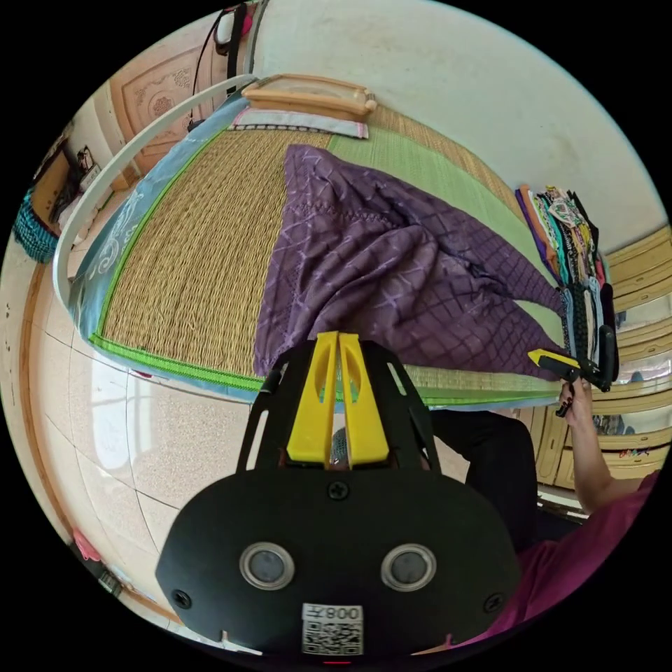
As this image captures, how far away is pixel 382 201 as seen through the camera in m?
0.263

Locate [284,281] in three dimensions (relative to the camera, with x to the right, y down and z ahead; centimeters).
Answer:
(-7.0, -7.5, 23.6)

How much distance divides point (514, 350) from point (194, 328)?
1.942 ft

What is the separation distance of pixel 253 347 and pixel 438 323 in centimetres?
26.1

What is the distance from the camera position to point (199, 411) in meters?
0.657

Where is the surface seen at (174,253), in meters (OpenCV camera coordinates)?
(-0.238, -0.127, 0.206)

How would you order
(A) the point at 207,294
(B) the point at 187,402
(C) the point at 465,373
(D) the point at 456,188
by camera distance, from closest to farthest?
(A) the point at 207,294 < (C) the point at 465,373 < (D) the point at 456,188 < (B) the point at 187,402

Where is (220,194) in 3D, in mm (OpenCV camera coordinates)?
(-198, -244, 236)

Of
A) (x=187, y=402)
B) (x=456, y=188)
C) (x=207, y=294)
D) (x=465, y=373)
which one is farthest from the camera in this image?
(x=187, y=402)

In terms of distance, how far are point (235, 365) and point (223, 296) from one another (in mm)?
90

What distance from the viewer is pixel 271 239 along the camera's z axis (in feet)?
0.822

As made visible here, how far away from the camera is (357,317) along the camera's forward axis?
24.2cm

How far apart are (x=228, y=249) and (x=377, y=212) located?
0.237 m

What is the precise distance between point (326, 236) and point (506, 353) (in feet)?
1.365

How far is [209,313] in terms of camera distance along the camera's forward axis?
0.701ft

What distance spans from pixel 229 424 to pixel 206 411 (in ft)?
0.366

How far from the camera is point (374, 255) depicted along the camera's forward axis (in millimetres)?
250

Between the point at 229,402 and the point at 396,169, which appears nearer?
the point at 396,169

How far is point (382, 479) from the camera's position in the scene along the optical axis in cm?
4.9

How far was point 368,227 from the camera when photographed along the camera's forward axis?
27.1cm

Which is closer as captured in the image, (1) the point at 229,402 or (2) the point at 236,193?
(2) the point at 236,193

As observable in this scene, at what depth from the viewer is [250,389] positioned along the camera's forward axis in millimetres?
215

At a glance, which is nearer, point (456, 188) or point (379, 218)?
point (379, 218)
